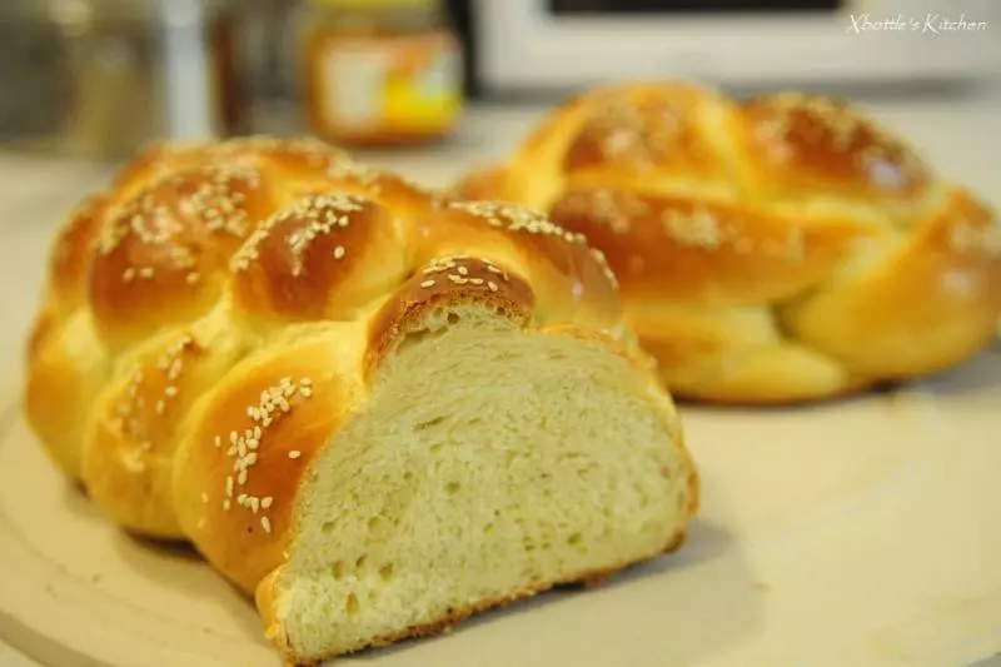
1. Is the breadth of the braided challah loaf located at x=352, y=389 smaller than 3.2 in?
no
